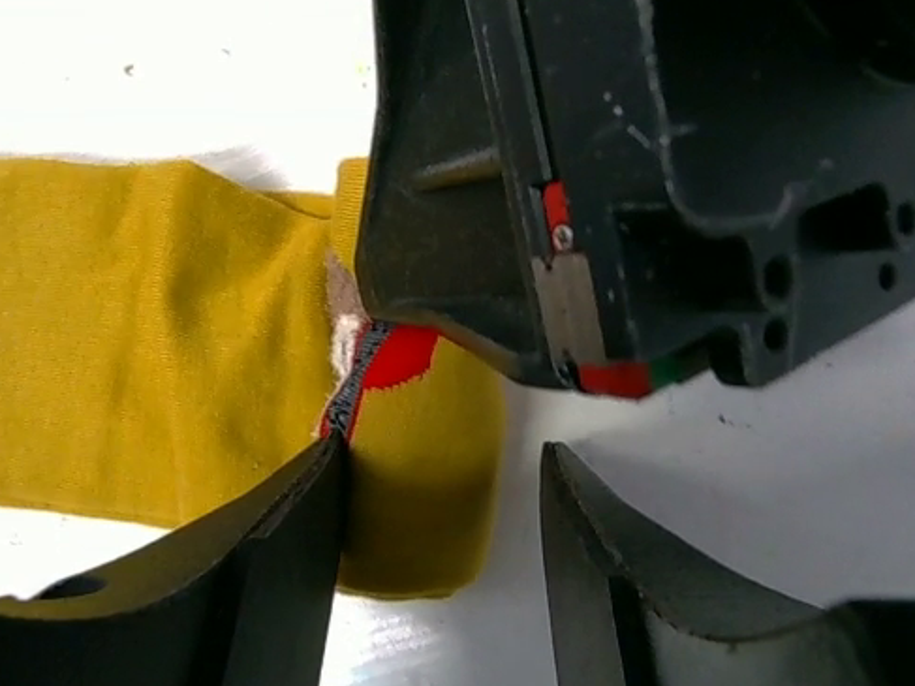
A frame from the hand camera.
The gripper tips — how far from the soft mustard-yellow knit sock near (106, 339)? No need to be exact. around 0.09 meters
